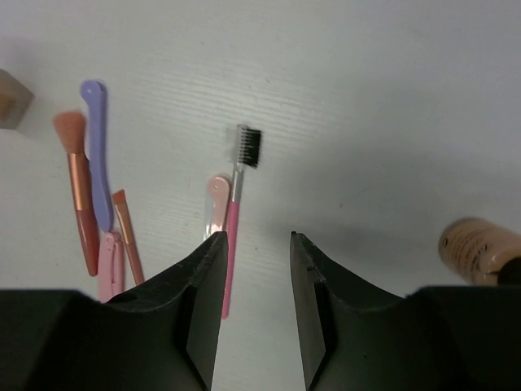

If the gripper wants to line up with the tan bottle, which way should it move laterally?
right

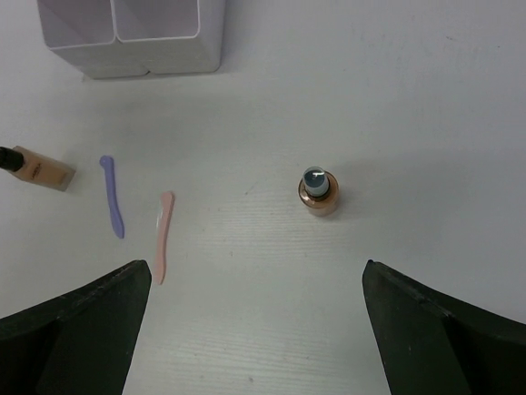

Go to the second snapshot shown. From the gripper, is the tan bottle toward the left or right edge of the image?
left

